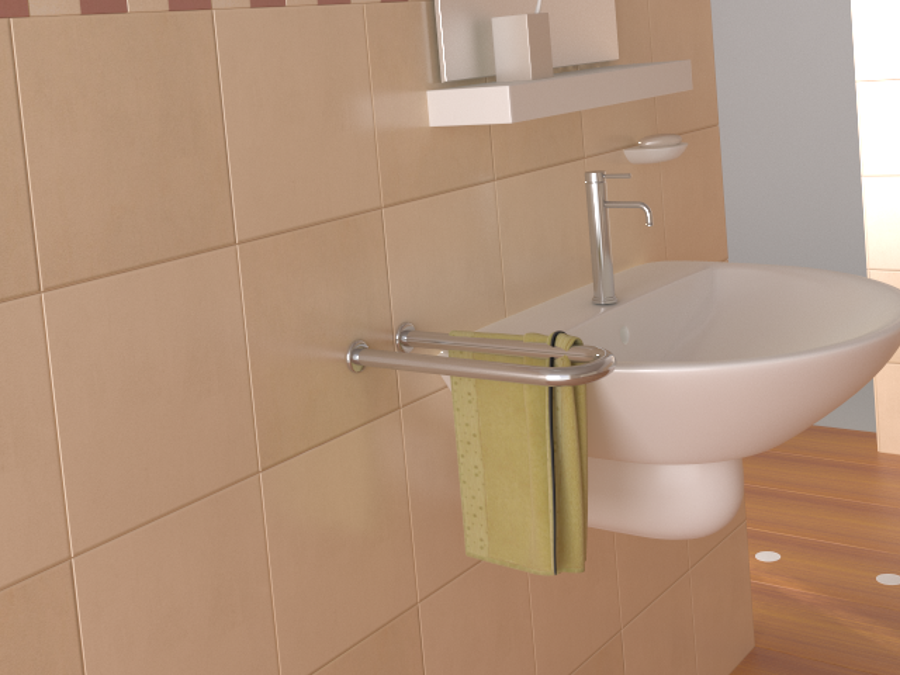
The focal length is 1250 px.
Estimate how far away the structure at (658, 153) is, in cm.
215.8
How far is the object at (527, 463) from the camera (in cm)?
156.7
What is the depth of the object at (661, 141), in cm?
215.8
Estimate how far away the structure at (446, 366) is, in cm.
151.5
